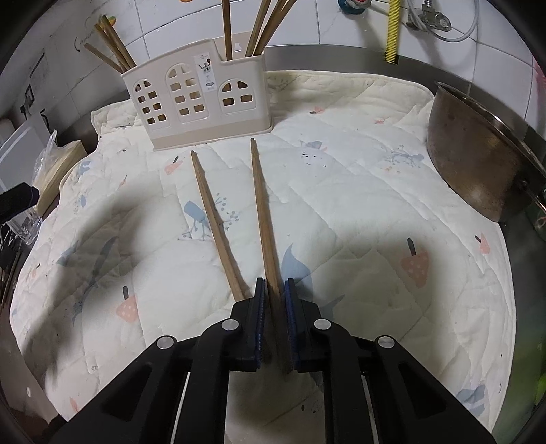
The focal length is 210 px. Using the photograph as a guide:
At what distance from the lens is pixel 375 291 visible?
0.380 ft

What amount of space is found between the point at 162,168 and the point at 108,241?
118 mm

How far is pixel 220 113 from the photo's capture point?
0.230m

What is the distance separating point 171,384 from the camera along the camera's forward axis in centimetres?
5.1

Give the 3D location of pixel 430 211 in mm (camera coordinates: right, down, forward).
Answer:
(141, -19, 148)

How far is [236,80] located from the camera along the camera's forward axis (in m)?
0.197

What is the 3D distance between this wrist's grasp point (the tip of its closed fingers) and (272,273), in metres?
0.011

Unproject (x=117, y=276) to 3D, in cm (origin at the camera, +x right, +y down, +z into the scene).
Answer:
(-13.6, 3.9, 14.5)

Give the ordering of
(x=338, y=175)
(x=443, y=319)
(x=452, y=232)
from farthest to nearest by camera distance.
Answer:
(x=338, y=175), (x=452, y=232), (x=443, y=319)

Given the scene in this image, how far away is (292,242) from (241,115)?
0.186m

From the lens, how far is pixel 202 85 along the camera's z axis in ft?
0.644

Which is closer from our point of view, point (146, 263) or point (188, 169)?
point (146, 263)

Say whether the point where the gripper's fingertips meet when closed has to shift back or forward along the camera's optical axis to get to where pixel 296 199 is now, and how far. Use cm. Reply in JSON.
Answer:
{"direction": "forward", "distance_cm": 4.4}

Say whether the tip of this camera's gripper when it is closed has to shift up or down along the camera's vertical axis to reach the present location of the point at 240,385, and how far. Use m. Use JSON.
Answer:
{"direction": "down", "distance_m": 0.048}

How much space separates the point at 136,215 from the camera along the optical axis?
190mm

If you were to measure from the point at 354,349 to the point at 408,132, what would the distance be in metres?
0.312

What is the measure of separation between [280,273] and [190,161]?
0.610ft

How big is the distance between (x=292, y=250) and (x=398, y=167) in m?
0.152

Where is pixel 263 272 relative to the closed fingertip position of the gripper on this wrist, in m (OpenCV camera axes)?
(-0.007, -0.011, 0.006)

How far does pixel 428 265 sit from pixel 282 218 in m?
0.118

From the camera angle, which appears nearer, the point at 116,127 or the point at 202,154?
the point at 202,154

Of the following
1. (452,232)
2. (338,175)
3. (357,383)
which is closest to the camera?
(357,383)

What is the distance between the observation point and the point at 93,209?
0.216 m

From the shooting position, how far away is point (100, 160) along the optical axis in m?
0.313

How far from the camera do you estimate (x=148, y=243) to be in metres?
0.164

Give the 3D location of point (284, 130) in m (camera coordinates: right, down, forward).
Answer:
(0.016, -0.135, 0.254)

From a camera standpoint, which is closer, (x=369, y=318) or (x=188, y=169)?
(x=369, y=318)
